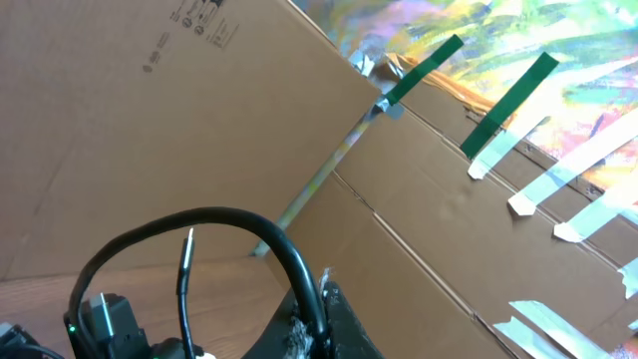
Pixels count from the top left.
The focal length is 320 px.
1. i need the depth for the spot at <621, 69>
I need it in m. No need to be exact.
0.74 meters.
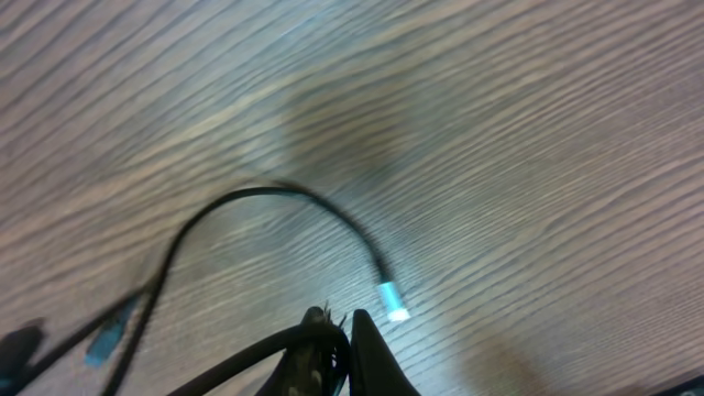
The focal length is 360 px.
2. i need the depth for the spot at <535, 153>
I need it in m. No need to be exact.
0.23 meters.
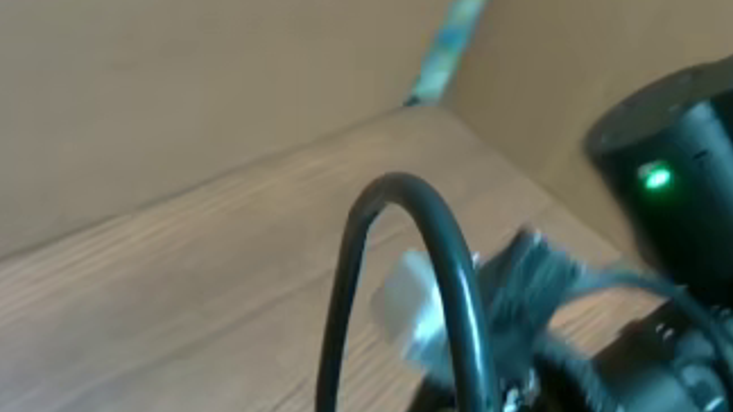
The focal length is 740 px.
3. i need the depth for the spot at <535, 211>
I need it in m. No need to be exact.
1.02 meters.
